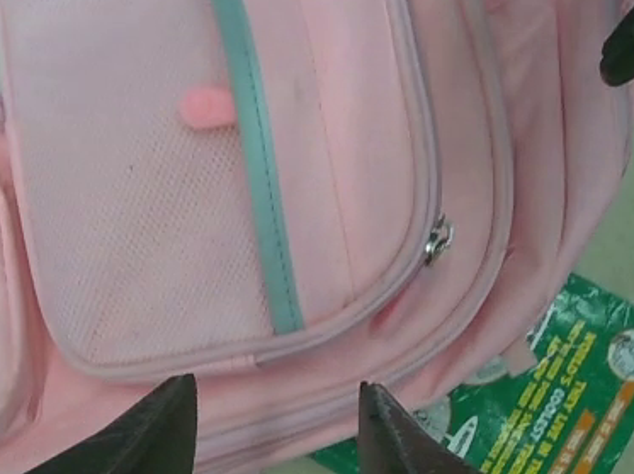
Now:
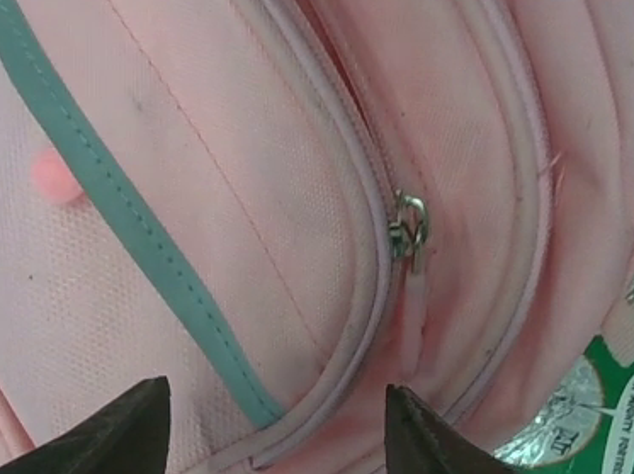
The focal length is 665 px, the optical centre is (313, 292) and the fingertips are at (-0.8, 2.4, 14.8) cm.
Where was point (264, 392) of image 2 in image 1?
[297, 307]
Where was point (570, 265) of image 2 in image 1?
[497, 311]
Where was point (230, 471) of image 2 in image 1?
[233, 360]
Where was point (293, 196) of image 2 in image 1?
[377, 190]
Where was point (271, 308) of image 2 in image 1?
[328, 253]
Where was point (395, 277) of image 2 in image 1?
[418, 264]
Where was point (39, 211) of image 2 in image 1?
[165, 124]
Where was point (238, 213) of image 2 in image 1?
[330, 187]
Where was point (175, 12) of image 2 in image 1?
[351, 54]
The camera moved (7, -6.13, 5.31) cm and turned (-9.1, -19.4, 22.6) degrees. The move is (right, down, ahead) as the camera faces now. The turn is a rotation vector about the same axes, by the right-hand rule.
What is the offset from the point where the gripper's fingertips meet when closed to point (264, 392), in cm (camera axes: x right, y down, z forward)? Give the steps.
In image 1: (297, 307)
Lens distortion: small
With the camera's turn undone = (297, 307) rotated by (9.1, 19.4, -22.6) degrees = (510, 160)
Parallax in x = 510 - 264 = 246 px
Pixels from centre = 510 - 313 = 197 px
Depth = (focal length × move right - pixels from centre × move ahead) / parallax = (665 × 7 - 197 × 5.31) / 246 = (4655 - 1046.07) / 246 = 3608.93 / 246 = 14.7 cm
Right of the camera = (x - centre x) × depth / focal length = (264 - 313) × 14.7 / 665 = -1.1 cm
Down from the camera = (y - centre y) × depth / focal length = (392 - 292) × 14.7 / 665 = 2.2 cm
Offset = (right, down, depth) - fingertips = (-1.1, 2.2, 14.7) - (-0.8, 2.4, 14.8) = (-0.3, -0.2, -0.1) cm
If I closed now, would that point be between the fingertips? yes
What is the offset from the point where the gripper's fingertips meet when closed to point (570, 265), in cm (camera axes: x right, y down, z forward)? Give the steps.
In image 1: (497, 311)
Lens distortion: small
With the camera's turn undone = (497, 311) rotated by (9.1, 19.4, -22.6) degrees = (745, 64)
Parallax in y = 64 - 265 = -201 px
Pixels from centre = 64 - 292 = -228 px
Depth = (focal length × move down - pixels from centre × move ahead) / parallax = (665 × (-6.13) - (-228) × 5.31) / (-201) = (-4076.45 - (-1210.68)) / (-201) = -2865.77 / (-201) = 14.3 cm
Right of the camera = (x - centre x) × depth / focal length = (570 - 313) × 14.3 / 665 = 5.5 cm
Down from the camera = (y - centre y) × depth / focal length = (265 - 292) × 14.3 / 665 = -0.6 cm
Offset = (right, down, depth) - fingertips = (5.5, -0.6, 14.3) - (-0.8, 2.4, 14.8) = (6.3, -3.0, -0.5) cm
If I closed now, would that point be between the fingertips? no
